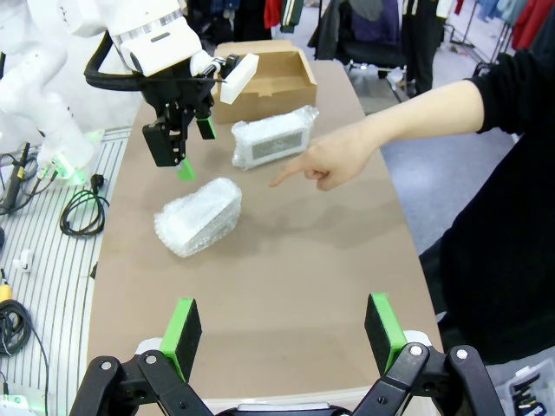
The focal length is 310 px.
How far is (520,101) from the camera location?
0.36m

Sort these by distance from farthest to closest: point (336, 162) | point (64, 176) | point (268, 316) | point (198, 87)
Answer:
point (64, 176), point (268, 316), point (336, 162), point (198, 87)

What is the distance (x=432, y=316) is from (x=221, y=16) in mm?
1801

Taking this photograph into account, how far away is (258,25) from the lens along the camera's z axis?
1623 millimetres

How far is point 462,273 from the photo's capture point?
0.57 meters

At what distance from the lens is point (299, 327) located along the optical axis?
0.47 metres

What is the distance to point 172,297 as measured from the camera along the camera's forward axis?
501 mm

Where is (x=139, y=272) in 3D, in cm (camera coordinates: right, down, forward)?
(-24.8, 10.5, 52.6)

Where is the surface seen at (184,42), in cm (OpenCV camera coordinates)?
(-9.3, -17.3, 27.6)

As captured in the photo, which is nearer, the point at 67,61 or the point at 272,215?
the point at 272,215

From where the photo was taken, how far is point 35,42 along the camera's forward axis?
21.13 inches

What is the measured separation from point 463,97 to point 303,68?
46.4cm

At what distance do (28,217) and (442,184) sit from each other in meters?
2.11

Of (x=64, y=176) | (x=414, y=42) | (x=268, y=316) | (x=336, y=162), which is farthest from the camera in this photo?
(x=414, y=42)

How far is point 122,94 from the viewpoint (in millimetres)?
1767

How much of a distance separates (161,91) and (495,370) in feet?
5.70

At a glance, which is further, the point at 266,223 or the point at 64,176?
the point at 64,176

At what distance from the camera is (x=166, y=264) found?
535mm

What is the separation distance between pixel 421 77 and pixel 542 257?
7.339ft

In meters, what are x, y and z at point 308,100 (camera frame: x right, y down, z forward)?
(0.073, -0.269, 0.710)

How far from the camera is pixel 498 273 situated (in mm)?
460

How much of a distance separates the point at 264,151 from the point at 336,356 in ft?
1.34

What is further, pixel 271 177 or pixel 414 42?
pixel 414 42
